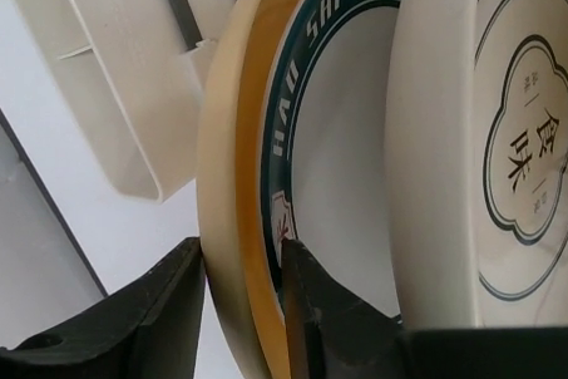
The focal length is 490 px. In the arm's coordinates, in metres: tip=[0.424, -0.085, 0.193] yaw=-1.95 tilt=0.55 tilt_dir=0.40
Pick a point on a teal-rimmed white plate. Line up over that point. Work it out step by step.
Teal-rimmed white plate: pixel (344, 161)
Spot straight below the gripper: (239, 247)
Error right in the image ≈ 0.017 m
Error up in the image ≈ 0.007 m
Image right, in the arm's axes = (cos(yaw), sin(yaw)) = (cos(-1.95), sin(-1.95)) = (-0.370, -0.929)
Image up, in the arm's axes = (-sin(yaw), cos(yaw)) = (0.929, -0.370)
Move = error right × image right + error up × image up = 0.017 × (-0.370, -0.929) + 0.007 × (0.929, -0.370) = (0.000, -0.018) m
Goal = tip + move = (0.424, -0.085) + (0.000, -0.018) = (0.424, -0.103) m
Distance to move = √(0.000² + (-0.018)²) = 0.018 m
Already lined up (within 0.02 m)? 0.018 < 0.02, so yes
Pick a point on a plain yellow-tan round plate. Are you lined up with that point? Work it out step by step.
Plain yellow-tan round plate: pixel (231, 137)
Spot straight below the gripper: (239, 247)
Error right in the image ≈ -0.004 m
Error up in the image ≈ 0.034 m
Image right, in the arm's axes = (cos(yaw), sin(yaw)) = (cos(-1.95), sin(-1.95)) = (-0.370, -0.929)
Image up, in the arm's axes = (-sin(yaw), cos(yaw)) = (0.929, -0.370)
Move = error right × image right + error up × image up = -0.004 × (-0.370, -0.929) + 0.034 × (0.929, -0.370) = (0.033, -0.009) m
Goal = tip + move = (0.424, -0.085) + (0.033, -0.009) = (0.457, -0.094) m
Distance to move = √(0.033² + (-0.009)²) = 0.034 m
Lined up (within 0.02 m)? 0.034 ≥ 0.02, so no
